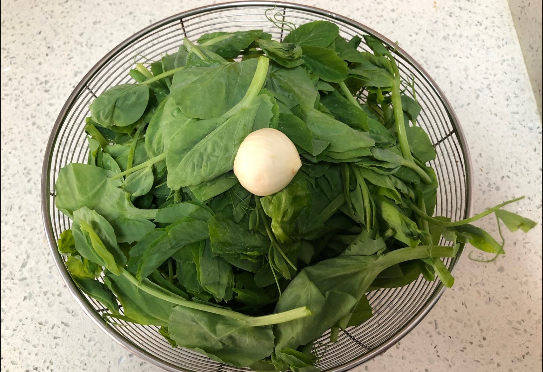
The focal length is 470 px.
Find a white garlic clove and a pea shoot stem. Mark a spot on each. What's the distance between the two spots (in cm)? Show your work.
White garlic clove: pixel (266, 161), depth ~ 24.8 cm
Pea shoot stem: pixel (217, 310), depth ~ 26.7 cm
Gap in the image plane ~ 8.8 cm
Depth gap = 26.7 - 24.8 = 1.9 cm
Straight-line distance = sqrt(gap in the image plane**2 + depth gap**2) = sqrt(8.8**2 + 1.9**2) = 9.0 cm
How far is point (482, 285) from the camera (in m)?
0.366
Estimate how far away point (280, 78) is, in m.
0.287
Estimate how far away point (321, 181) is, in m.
0.288
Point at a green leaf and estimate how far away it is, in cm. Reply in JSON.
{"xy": [218, 146], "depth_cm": 26.3}
